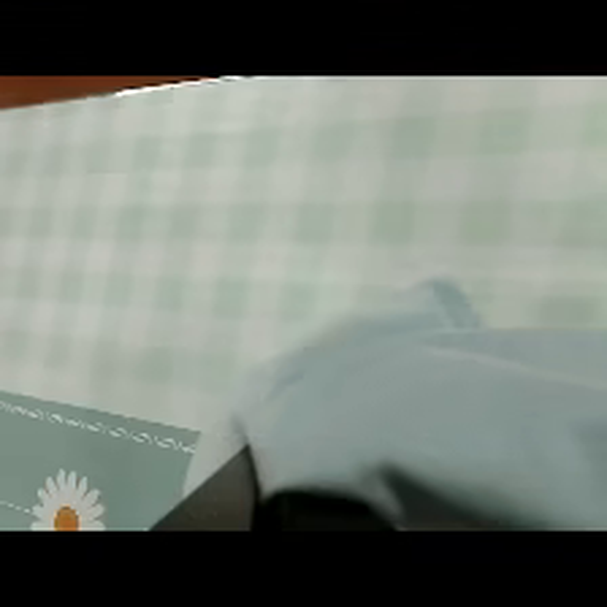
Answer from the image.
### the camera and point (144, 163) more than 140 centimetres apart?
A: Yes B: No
B: No

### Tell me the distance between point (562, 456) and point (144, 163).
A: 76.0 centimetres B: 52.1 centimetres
B: 52.1 centimetres

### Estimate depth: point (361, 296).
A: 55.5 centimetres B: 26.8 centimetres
A: 55.5 centimetres

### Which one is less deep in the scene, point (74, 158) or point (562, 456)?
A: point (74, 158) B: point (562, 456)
B: point (562, 456)

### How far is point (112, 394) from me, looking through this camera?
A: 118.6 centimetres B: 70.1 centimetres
B: 70.1 centimetres

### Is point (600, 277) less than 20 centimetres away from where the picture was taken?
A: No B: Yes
A: No

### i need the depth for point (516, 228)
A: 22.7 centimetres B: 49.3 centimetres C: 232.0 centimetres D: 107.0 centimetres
B: 49.3 centimetres

